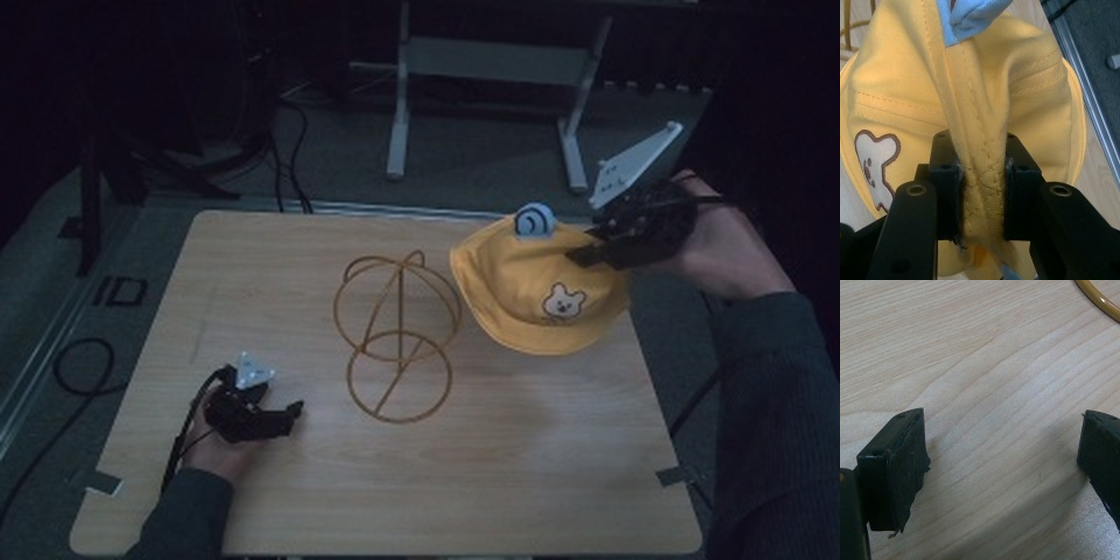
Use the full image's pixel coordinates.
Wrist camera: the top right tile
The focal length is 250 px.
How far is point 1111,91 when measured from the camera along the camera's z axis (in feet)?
4.515

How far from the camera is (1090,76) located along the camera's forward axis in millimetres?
1349

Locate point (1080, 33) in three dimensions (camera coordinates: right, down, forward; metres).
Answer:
(0.516, -0.553, 1.381)

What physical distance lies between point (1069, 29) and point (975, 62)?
1459 millimetres

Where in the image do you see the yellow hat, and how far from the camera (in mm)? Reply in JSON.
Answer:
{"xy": [981, 117], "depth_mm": 82}

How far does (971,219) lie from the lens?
0.087 meters

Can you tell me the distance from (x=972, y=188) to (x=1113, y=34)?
165.2 centimetres

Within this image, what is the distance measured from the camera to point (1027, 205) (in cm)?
8.3

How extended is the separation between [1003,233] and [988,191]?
0.015m

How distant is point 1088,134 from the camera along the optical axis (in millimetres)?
514

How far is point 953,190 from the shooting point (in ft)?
0.257

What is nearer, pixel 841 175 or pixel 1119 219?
pixel 841 175

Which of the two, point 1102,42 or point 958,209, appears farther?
point 1102,42

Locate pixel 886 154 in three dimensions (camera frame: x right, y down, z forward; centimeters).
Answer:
(-4.7, 0.7, 12.1)

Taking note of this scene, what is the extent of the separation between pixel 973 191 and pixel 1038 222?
22mm

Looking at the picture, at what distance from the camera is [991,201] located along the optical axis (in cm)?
8.6

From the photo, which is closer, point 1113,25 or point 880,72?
point 880,72

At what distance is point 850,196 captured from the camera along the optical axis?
34.9cm
